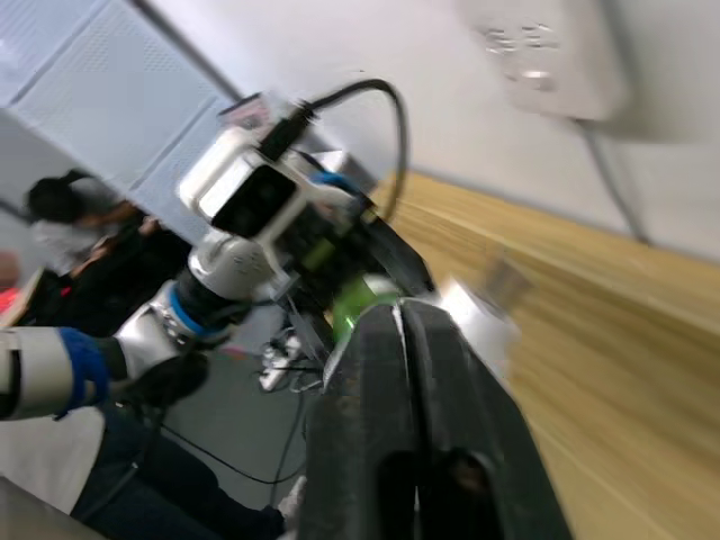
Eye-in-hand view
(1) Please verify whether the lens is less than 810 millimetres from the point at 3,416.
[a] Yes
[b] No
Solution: [a] Yes
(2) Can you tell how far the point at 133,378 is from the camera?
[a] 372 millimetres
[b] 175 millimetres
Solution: [a] 372 millimetres
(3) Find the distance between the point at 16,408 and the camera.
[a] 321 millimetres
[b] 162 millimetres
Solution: [a] 321 millimetres
